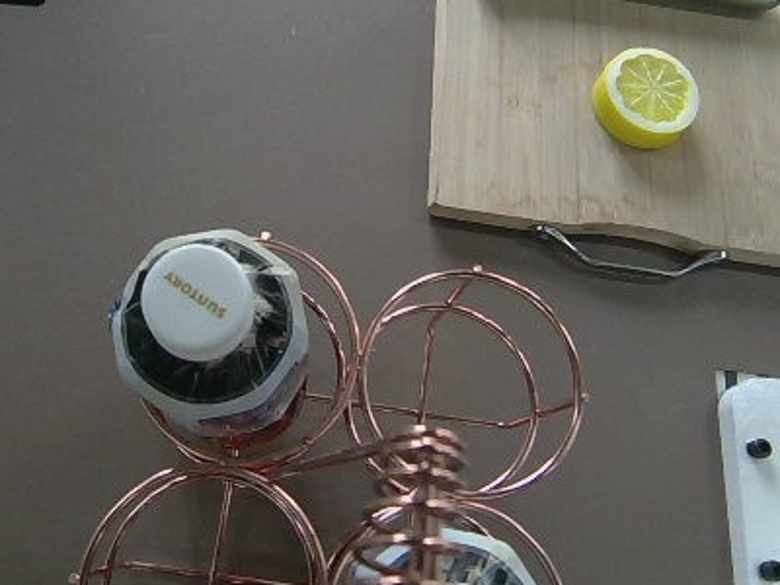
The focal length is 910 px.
In reality, the white cap at pixel 199,293 is 0.04 metres wide.
In camera coordinates, the white cap at pixel 199,293 has a depth of 0.29 metres.
